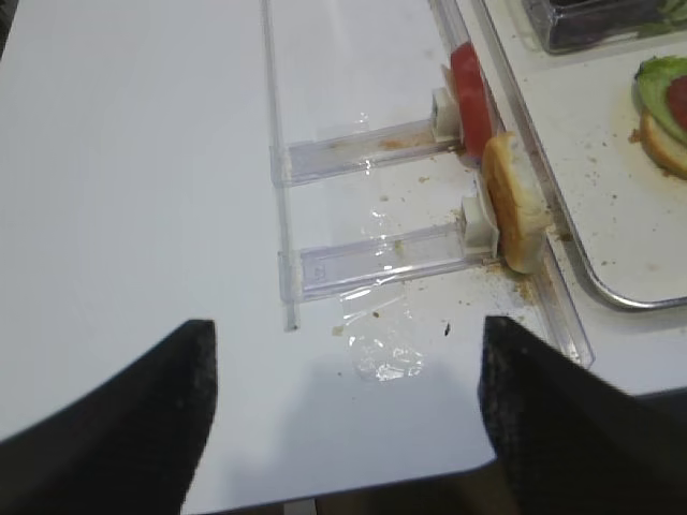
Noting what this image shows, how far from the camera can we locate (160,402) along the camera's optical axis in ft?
0.278

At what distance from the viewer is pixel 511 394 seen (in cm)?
9.3

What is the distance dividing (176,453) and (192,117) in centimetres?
43.3

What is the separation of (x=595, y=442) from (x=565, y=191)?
0.335 metres

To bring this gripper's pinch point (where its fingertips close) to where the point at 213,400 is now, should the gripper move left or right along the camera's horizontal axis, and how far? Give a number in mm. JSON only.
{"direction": "left", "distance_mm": 26}

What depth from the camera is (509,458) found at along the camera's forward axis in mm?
96

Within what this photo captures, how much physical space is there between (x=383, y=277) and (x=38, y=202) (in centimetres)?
31.0

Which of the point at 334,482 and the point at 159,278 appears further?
the point at 159,278

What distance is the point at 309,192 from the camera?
1.363 ft

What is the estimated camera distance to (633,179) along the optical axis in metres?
0.373

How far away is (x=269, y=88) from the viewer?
48.0cm

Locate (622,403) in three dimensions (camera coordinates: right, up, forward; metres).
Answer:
(0.042, -0.026, 0.080)

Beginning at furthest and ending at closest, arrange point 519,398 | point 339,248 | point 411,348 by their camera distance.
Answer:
point 339,248 > point 411,348 > point 519,398

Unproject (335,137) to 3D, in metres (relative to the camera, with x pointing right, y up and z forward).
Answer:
(-0.008, 0.079, 0.439)

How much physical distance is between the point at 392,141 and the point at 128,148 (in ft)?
0.773

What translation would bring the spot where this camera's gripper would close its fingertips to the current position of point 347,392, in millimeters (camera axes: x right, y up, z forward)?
(1, -73, 213)

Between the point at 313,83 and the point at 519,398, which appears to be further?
the point at 313,83

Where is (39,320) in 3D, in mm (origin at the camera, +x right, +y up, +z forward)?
(-229, -66, 397)

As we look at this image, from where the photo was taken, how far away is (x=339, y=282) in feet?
1.222

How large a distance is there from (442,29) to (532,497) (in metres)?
0.463

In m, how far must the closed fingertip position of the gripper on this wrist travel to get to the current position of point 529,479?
0.049

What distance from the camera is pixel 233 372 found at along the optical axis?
0.352m

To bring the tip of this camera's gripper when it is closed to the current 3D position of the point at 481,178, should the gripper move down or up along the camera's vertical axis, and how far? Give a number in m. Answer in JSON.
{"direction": "up", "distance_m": 0.062}

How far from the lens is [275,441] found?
12.83 inches

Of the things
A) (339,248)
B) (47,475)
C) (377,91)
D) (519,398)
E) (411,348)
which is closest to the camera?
(47,475)

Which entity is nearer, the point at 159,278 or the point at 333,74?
the point at 159,278

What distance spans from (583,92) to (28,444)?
440mm
